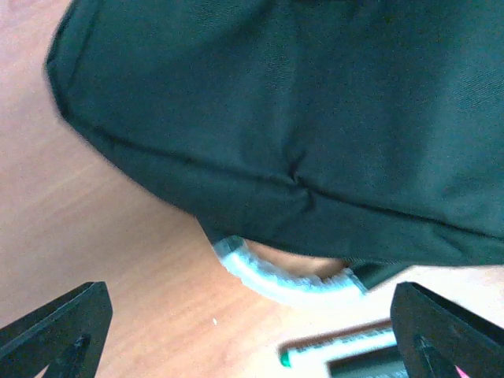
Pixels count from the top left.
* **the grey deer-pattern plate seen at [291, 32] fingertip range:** grey deer-pattern plate not visible
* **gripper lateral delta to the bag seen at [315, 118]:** 34 millimeters right
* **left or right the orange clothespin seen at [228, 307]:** not found
